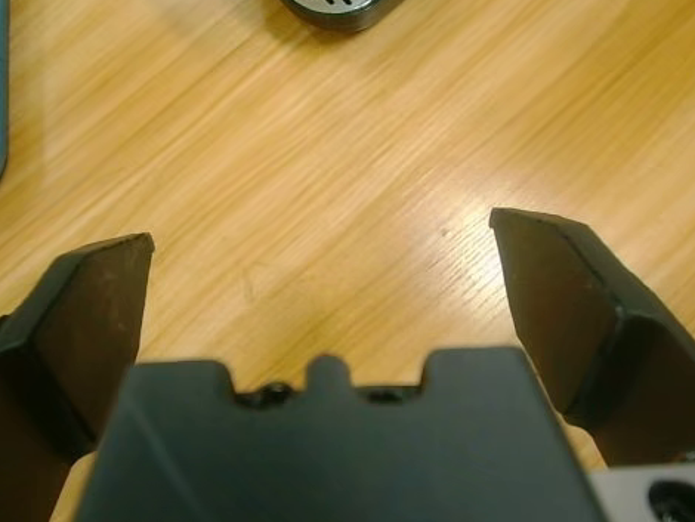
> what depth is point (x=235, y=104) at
23.0cm.
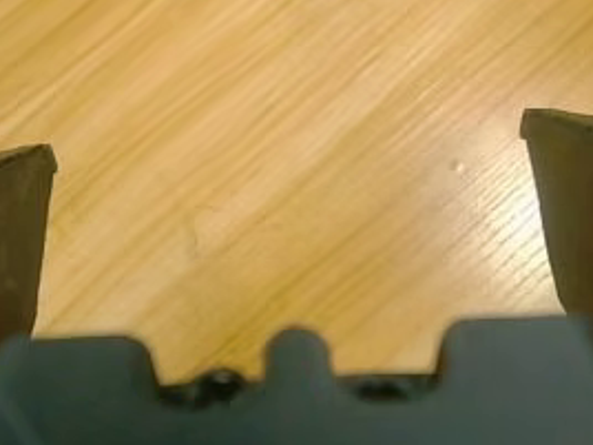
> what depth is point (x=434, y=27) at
26.0cm.
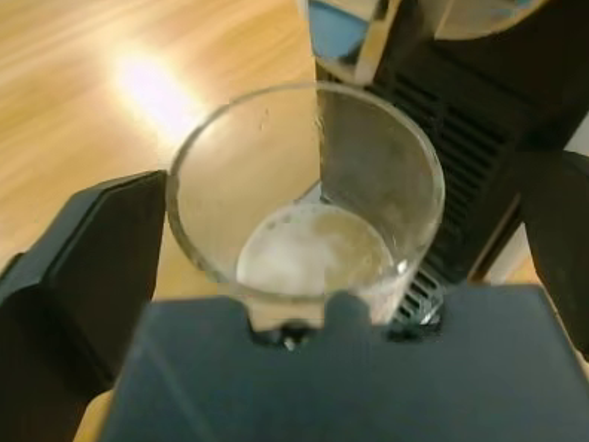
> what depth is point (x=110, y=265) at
9.3cm.
